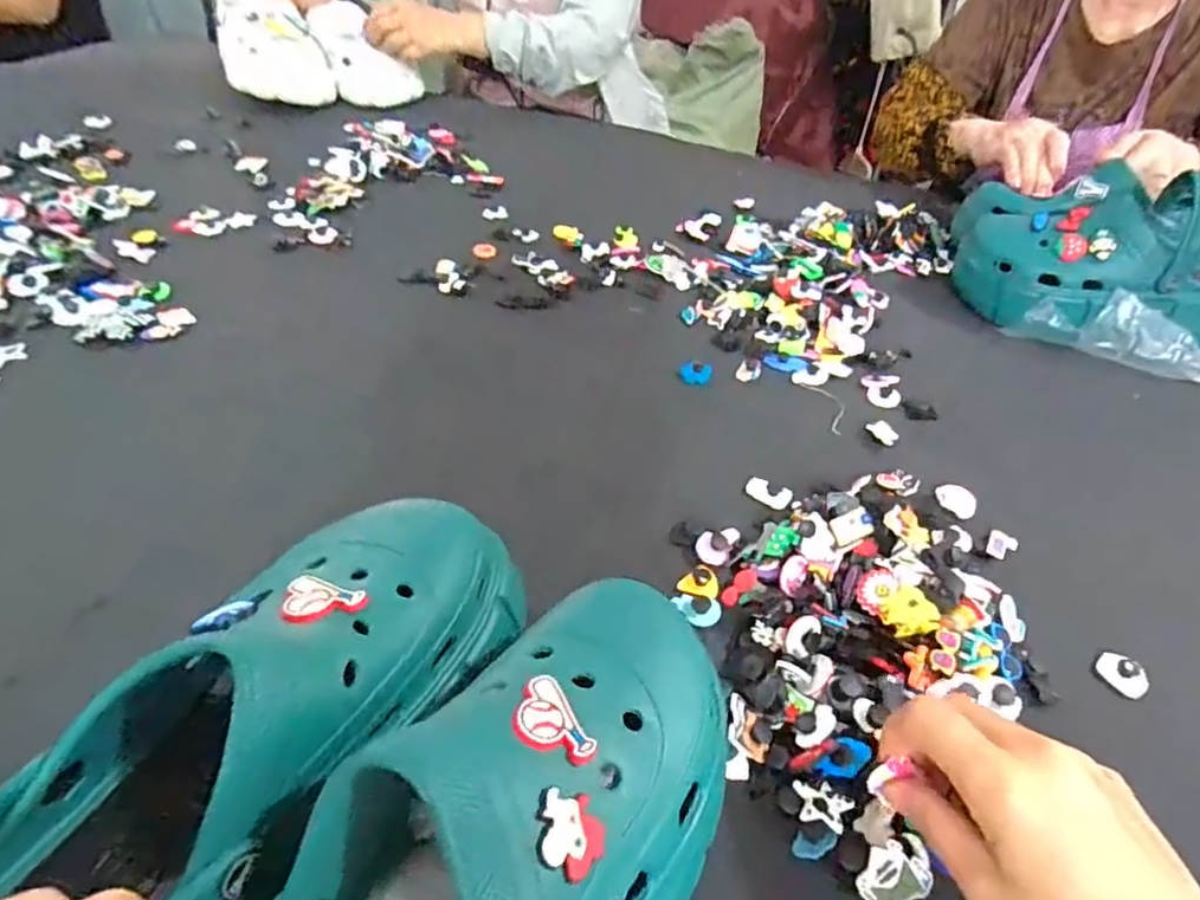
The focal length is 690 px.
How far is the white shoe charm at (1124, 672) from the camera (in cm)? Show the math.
Endpoints: (1097, 656), (1148, 691)
True size ≈ 3.5 cm
Size in the image = √((1148 - 1097)² + (691 - 656)²) = 62 px
Depth = focal length · true size / size in the image = 690 · 3.5 / 62 = 39.0 cm
